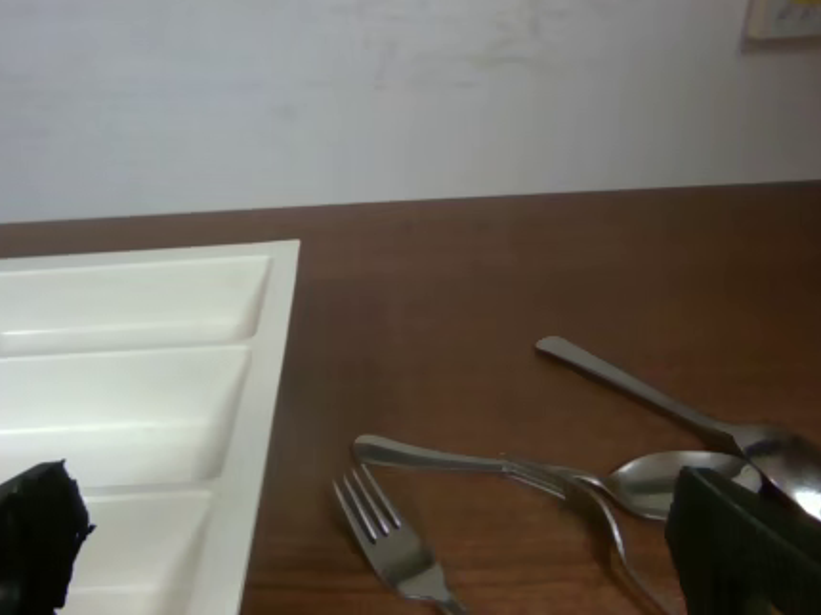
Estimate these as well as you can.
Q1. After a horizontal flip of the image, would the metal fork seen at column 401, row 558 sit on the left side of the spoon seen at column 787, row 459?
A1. no

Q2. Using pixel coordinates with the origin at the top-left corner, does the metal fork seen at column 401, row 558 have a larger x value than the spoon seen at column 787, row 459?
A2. no

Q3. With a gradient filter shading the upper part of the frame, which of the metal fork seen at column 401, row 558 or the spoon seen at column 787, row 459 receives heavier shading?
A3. the spoon

